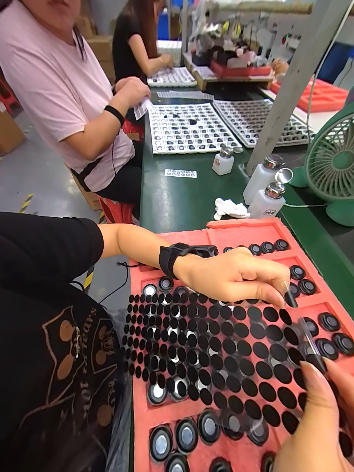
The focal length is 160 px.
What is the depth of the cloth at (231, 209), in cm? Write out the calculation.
Opposite edges: (213, 216), (250, 214)
Physical size: about 10.0 cm
Size in pixels = sqrt((250 - 213)^2 + (216 - 214)^2) = 37 px
Depth = focal length * physical size / size in pixels = 160 * 10.0 / 37 = 43.2 cm
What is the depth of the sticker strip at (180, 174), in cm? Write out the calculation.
Opposite edges: (164, 172), (196, 174)
Physical size: about 11.3 cm
Size in pixels = sqrt((196 - 164)^2 + (174 - 172)^2) = 32 px
Depth = focal length * physical size / size in pixels = 160 * 11.3 / 32 = 56.5 cm
